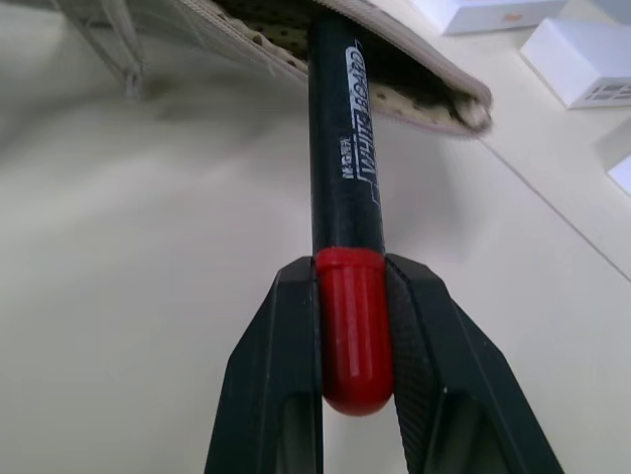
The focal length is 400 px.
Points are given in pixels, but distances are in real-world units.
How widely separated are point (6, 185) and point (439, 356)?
163mm

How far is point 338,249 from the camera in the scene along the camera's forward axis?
8.9cm

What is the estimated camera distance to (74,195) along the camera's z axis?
0.15 metres

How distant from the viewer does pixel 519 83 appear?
325 millimetres

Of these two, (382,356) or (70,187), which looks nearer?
(382,356)

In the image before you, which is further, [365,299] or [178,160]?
[178,160]

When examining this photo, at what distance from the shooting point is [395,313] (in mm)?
78

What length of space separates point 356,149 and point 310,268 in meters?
0.04

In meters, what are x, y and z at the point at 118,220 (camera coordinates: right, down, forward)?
(-0.076, -0.006, 0.151)

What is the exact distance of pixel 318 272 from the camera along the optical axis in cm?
8.7

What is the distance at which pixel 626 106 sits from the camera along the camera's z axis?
0.36 metres

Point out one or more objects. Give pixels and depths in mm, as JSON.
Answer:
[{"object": "red marker", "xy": [347, 229], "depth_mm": 92}]

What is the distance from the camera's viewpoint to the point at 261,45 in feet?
0.43

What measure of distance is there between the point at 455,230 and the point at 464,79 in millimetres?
88

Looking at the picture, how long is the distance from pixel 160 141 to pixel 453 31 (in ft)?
0.92

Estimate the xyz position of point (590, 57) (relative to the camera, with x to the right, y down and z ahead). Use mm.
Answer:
(221, -144, 320)

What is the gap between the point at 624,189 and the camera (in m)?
0.28

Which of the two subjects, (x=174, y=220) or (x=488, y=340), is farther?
(x=174, y=220)
